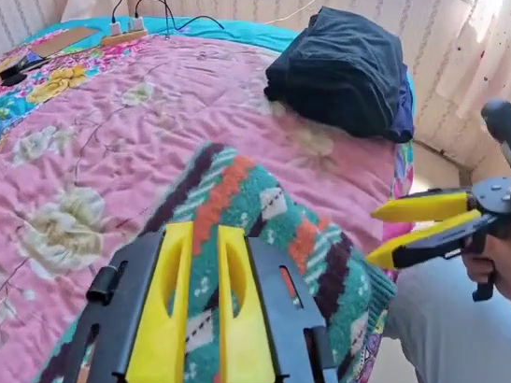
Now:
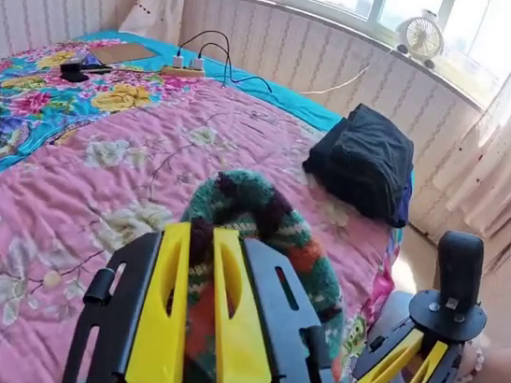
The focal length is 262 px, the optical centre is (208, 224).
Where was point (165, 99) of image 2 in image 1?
[103, 70]
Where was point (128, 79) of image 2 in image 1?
[65, 63]
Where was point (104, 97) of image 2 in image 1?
[40, 89]
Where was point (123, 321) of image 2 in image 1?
on the gripper
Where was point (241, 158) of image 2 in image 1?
[185, 104]
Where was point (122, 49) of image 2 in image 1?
[63, 37]
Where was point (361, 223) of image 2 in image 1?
[352, 147]
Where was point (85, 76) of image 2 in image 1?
[23, 75]
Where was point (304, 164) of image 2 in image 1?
[266, 92]
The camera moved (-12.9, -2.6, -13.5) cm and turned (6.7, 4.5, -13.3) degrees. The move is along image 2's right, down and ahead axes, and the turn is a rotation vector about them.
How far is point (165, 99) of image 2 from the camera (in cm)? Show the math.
Same point in image 1: (103, 70)
Lens distortion: too large to triangulate
Depth ≈ 88.2 cm
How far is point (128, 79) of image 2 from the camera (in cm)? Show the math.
Same point in image 1: (65, 63)
Lens distortion: too large to triangulate
Depth ≈ 95.4 cm
